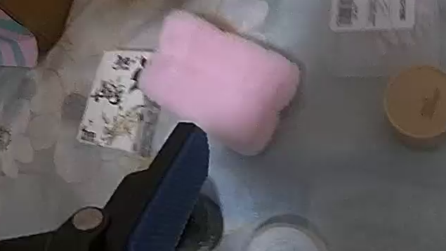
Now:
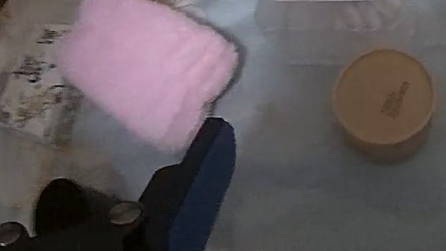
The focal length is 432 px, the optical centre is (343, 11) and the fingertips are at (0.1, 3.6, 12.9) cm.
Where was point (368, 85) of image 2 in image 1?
[409, 94]
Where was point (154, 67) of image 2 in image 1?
[234, 88]
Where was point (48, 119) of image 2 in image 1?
[135, 135]
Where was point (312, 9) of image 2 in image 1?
[360, 34]
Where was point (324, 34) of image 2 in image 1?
[369, 53]
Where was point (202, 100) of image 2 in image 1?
[275, 111]
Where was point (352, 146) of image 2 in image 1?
[398, 140]
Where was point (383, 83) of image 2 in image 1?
[421, 91]
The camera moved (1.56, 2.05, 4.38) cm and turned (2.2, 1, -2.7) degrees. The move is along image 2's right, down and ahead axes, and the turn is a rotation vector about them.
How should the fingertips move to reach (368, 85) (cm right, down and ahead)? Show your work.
Match in image 1: (409, 94)
Lens distortion: small
Without the rotation = (409, 94) rotated by (-2.2, -1, 2.7) degrees = (397, 114)
Shift in x = 397 - 368 = 29 px
Pixels from centre = 397 - 343 = 54 px
Depth = (focal length · move right - pixels from centre · move ahead) / shift = (432 · 1.56 - 54 · 4.38) / 29 = (673.92 - 236.52) / 29 = 437.4 / 29 = 15.1 cm
Right of the camera = (x - centre x) · depth / focal length = (368 - 343) · 15.1 / 432 = 0.9 cm
Down from the camera = (y - centre y) · depth / focal length = (85 - 11) · 15.1 / 432 = 2.6 cm
Offset = (right, down, depth) - fingertips = (0.9, 2.6, 15.1) - (0.1, 3.6, 12.9) = (0.8, -1.0, 2.2) cm
If I closed now, would that point be between the fingertips? no
